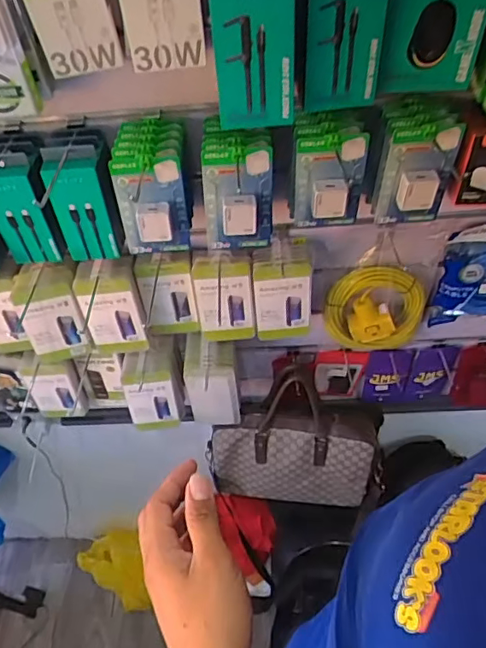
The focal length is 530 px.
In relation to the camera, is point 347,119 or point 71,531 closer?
point 347,119

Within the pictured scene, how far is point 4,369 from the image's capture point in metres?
0.97

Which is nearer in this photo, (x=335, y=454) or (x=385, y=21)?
(x=385, y=21)

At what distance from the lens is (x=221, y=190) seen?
636 millimetres

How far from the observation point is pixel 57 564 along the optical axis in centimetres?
178.7

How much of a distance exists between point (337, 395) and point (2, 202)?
77.7cm

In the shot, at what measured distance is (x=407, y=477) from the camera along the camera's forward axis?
4.143 ft

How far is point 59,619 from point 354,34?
5.985ft

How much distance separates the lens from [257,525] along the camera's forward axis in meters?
1.43

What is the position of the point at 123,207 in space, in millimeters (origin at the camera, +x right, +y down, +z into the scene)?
(-152, -149, 653)

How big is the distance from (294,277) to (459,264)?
263 mm

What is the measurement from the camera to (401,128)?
2.015 ft

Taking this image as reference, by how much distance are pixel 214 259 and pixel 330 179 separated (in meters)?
0.23

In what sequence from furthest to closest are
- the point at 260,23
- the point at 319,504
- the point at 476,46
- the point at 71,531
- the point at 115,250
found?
1. the point at 71,531
2. the point at 319,504
3. the point at 115,250
4. the point at 476,46
5. the point at 260,23

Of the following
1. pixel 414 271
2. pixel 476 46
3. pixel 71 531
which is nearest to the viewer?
pixel 476 46

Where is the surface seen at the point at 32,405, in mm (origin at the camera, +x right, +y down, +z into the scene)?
(-418, 160, 1035)

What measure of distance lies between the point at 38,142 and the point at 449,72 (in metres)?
0.50

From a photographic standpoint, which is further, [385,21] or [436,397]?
[436,397]

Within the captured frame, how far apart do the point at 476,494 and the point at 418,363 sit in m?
0.81

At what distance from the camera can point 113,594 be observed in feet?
5.74

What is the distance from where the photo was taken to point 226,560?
0.37m

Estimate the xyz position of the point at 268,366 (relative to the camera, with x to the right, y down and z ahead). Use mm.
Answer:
(50, 85, 1076)

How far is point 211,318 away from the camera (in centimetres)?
88.0
